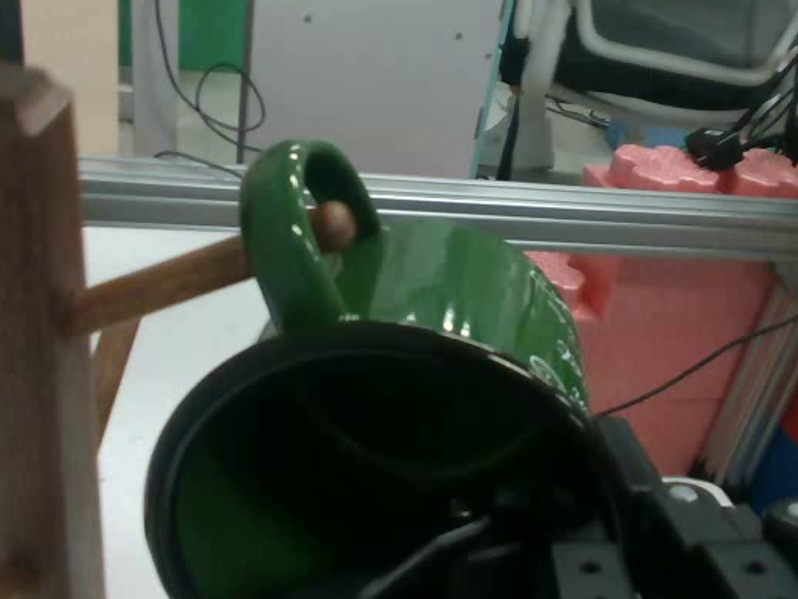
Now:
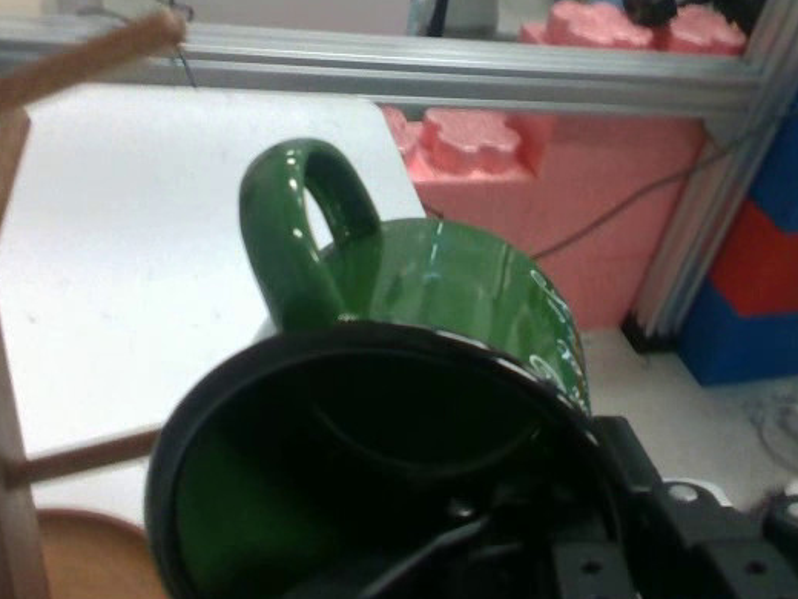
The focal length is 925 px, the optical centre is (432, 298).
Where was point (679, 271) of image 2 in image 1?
[749, 417]
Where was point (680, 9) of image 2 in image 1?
[745, 152]
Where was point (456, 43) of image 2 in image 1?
[523, 187]
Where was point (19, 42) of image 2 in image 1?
[95, 183]
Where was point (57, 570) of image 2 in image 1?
out of view
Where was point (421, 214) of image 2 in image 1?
hidden
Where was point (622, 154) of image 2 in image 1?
[688, 296]
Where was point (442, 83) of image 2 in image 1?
[508, 225]
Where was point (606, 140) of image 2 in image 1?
[673, 282]
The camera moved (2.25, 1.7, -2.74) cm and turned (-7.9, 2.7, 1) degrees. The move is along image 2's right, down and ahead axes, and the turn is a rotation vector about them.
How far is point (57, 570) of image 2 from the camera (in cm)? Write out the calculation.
In image 1: out of view, so can't triangulate
Depth ≈ 40.1 cm
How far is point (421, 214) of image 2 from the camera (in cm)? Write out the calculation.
In image 1: hidden, so can't triangulate
Depth ≈ 69.6 cm
